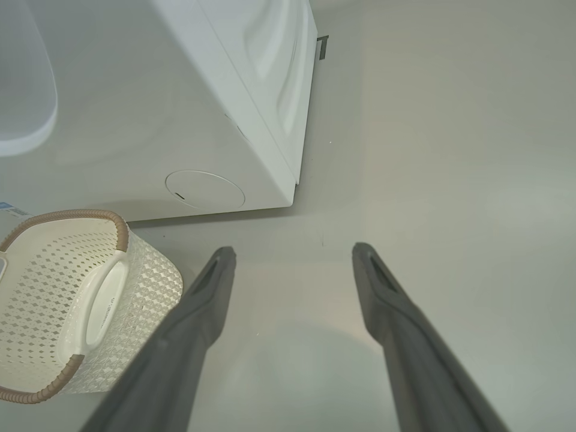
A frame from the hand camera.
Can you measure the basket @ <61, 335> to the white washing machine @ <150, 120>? 41.1 cm
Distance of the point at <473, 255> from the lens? 31.7 cm
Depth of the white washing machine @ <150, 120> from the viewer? 28.1 cm
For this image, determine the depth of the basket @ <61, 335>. 47.0 cm
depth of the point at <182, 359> 6.9 cm
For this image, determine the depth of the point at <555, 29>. 42.2 cm
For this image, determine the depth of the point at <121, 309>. 31.9 cm
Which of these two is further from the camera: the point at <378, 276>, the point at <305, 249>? the point at <305, 249>
